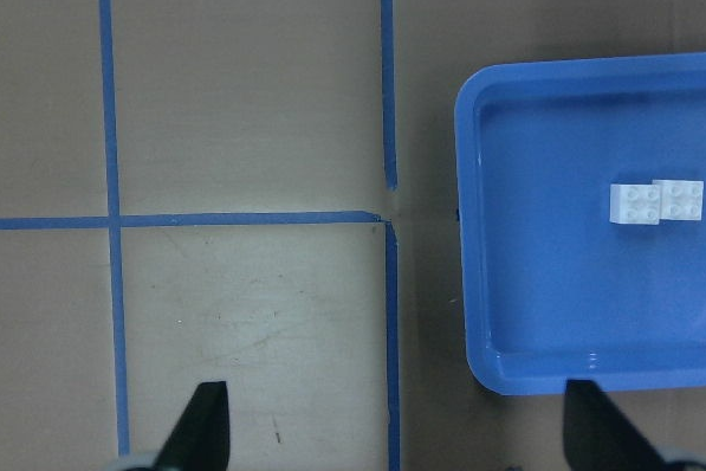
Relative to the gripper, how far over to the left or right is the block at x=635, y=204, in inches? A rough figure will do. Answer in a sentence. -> The off-center distance of the block at x=635, y=204 from the gripper centerline is 8 inches to the right.
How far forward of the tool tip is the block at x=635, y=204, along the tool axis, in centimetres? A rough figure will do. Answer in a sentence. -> The approach-axis offset between the TCP and the block at x=635, y=204 is 29 centimetres.
